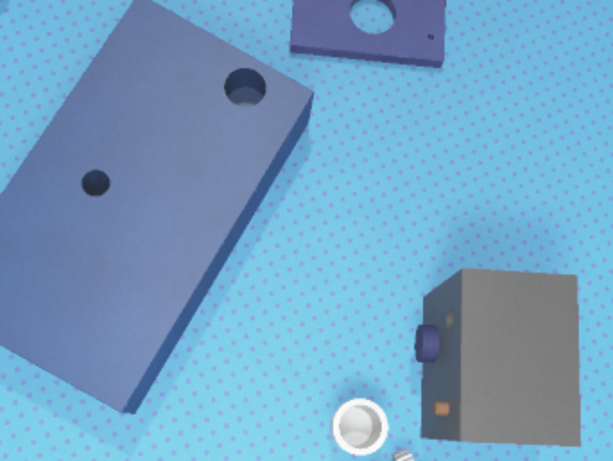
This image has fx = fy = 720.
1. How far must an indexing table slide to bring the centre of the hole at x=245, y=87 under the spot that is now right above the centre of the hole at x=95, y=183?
~10 centimetres
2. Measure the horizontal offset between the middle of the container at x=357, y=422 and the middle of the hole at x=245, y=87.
~21 centimetres
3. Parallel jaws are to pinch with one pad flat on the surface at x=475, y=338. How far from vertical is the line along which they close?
~0°
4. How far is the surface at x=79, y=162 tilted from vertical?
~89°
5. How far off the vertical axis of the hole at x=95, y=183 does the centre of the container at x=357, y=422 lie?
~20 centimetres
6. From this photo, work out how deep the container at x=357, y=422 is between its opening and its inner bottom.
~3 centimetres
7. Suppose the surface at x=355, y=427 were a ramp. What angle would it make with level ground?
~0°
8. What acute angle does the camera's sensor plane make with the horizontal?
~16°
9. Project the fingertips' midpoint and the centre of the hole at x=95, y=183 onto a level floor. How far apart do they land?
~20 centimetres
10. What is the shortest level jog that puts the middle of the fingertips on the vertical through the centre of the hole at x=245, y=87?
~22 centimetres
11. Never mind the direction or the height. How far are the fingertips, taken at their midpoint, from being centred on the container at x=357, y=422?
~4 centimetres
